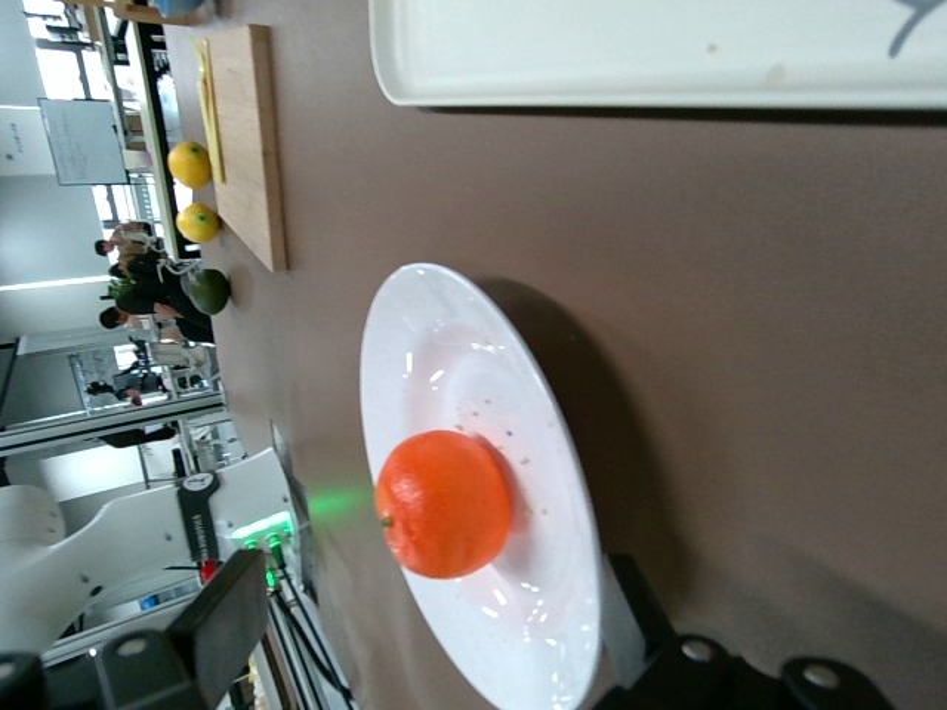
The Euclidean distance from the gripper fingertips to the orange at x=441, y=496 is 10.5 cm.
Along the gripper's pointing direction, the plate at x=446, y=361 lies ahead of the fingertips by 15.2 cm.
